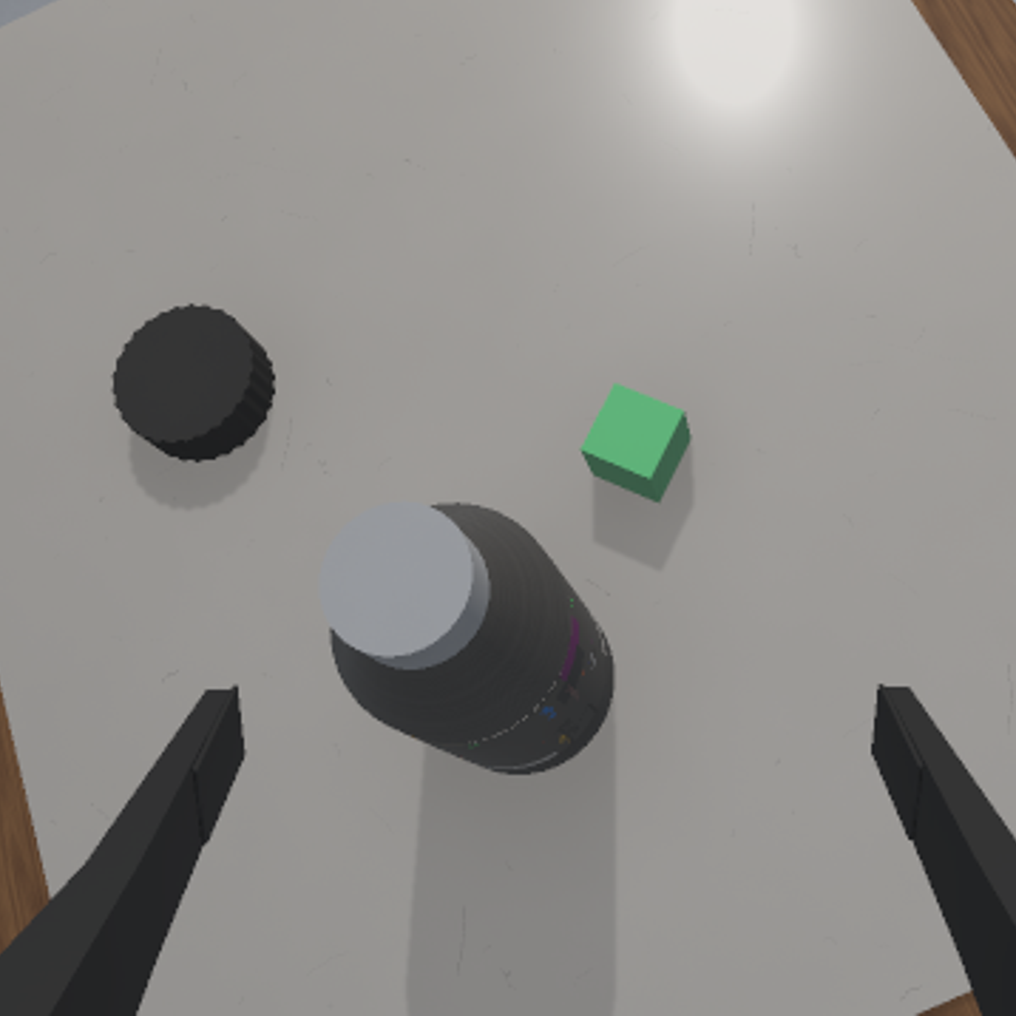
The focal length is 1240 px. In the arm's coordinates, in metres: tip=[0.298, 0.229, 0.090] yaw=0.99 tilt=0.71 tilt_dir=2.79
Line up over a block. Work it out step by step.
Block: at (637, 444)
Where the gripper would land if lowered vertically: (685, 815)
Offset right in the image ~ -0.008 m
Offset up in the image ~ 0.094 m
Image right, in the arm's axes = (cos(yaw), sin(yaw)) = (cos(0.99), sin(0.99)) = (0.549, 0.836)
Image up, in the arm's axes = (-sin(yaw), cos(yaw)) = (-0.836, 0.549)
Move = offset right * image right + offset up * image up = -0.008 * (0.549, 0.836) + 0.094 * (-0.836, 0.549) = (-0.083, 0.045) m
Goal = tip + move = (0.298, 0.229) + (-0.083, 0.045) = (0.215, 0.274) m
Distance to move = sqrt((-0.083)**2 + 0.045**2) = 0.094 m
Lined up before the move (within 0.02 m)? 0.094 >= 0.02, so no
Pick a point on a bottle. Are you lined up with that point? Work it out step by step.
Bottle: at (466, 637)
Where the gripper would land if lowered vertically: (685, 815)
Offset right in the image ~ -0.032 m
Offset up in the image ~ 0.027 m
Image right, in the arm's axes = (cos(yaw), sin(yaw)) = (cos(0.99), sin(0.99)) = (0.549, 0.836)
Image up, in the arm's axes = (-sin(yaw), cos(yaw)) = (-0.836, 0.549)
Move = offset right * image right + offset up * image up = -0.032 * (0.549, 0.836) + 0.027 * (-0.836, 0.549) = (-0.040, -0.012) m
Goal = tip + move = (0.298, 0.229) + (-0.040, -0.012) = (0.258, 0.217) m
Distance to move = sqrt((-0.040)**2 + (-0.012)**2) = 0.042 m
Lined up (within 0.02 m)? 0.042 >= 0.02, so no
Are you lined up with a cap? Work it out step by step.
Cap: at (194, 384)
Where the gripper would land if lowered vertically: (685, 815)
Offset right in the image ~ -0.138 m
Offset up in the image ~ 0.123 m
Image right, in the arm's axes = (cos(yaw), sin(yaw)) = (cos(0.99), sin(0.99)) = (0.549, 0.836)
Image up, in the arm's axes = (-sin(yaw), cos(yaw)) = (-0.836, 0.549)
Move = offset right * image right + offset up * image up = -0.138 * (0.549, 0.836) + 0.123 * (-0.836, 0.549) = (-0.179, -0.048) m
Goal = tip + move = (0.298, 0.229) + (-0.179, -0.048) = (0.119, 0.181) m
Distance to move = sqrt((-0.179)**2 + (-0.048)**2) = 0.185 m
Lined up (within 0.02 m)? 0.185 >= 0.02, so no
